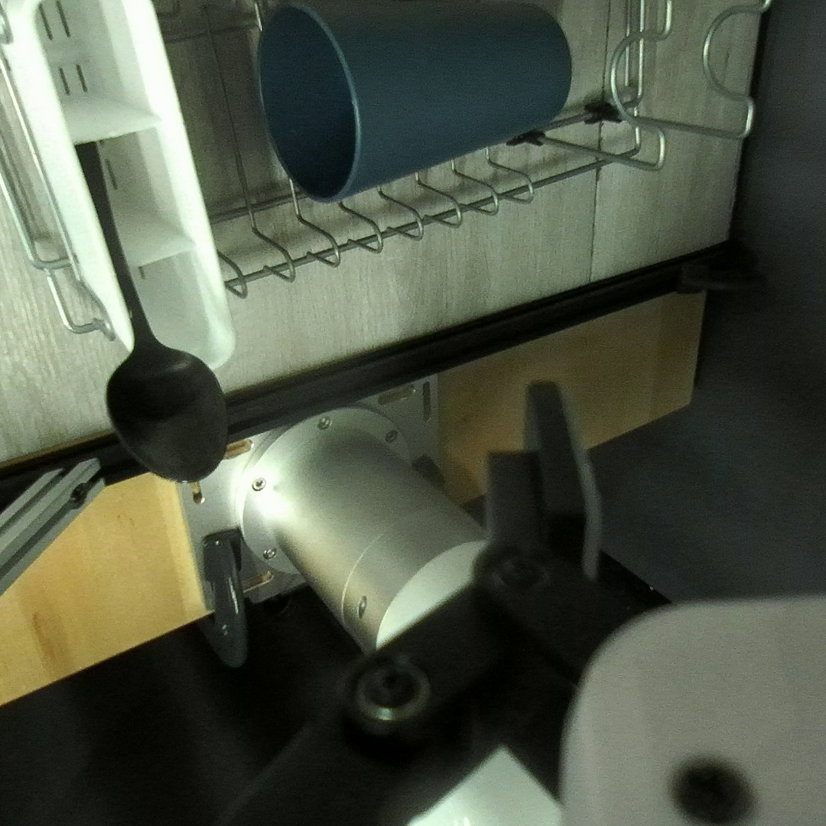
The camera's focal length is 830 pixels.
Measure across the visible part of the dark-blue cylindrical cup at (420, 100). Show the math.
True size: about 15.7 cm
Endpoints: (261, 100), (564, 100)
Apparent size = 564 - 261 = 303 px
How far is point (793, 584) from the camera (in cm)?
78.6
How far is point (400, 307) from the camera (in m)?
0.539
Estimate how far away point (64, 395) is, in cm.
43.7
